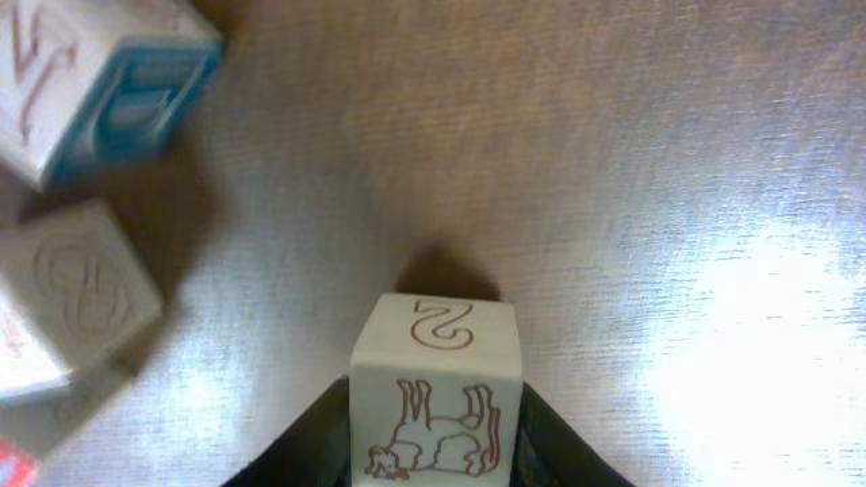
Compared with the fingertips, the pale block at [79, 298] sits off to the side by 7.5 cm to the left.
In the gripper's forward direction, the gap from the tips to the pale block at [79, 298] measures 0.7 cm.
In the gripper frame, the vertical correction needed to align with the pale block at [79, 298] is 2.1 cm up.
